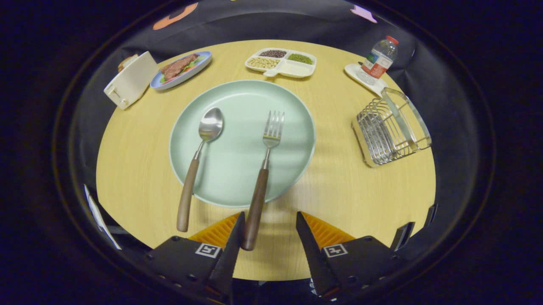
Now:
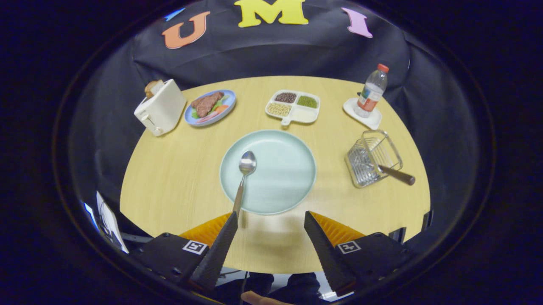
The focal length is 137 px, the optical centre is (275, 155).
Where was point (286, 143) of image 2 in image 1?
[269, 96]
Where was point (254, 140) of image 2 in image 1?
[224, 94]
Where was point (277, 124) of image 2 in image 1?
[259, 78]
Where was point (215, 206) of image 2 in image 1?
[169, 190]
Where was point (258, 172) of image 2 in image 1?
[225, 136]
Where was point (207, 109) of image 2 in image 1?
[176, 71]
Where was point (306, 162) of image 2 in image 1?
[298, 121]
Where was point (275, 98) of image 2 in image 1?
[260, 54]
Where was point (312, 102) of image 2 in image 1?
[306, 60]
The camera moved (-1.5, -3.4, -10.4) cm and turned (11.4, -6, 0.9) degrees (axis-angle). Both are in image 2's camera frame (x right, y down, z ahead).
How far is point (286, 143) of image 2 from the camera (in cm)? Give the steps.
In image 1: (269, 96)
Lens distortion: too large to triangulate
Estimated depth ~ 32.9 cm
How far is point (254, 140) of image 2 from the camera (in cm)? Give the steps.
In image 1: (224, 94)
Lens distortion: too large to triangulate
Estimated depth ~ 33.5 cm
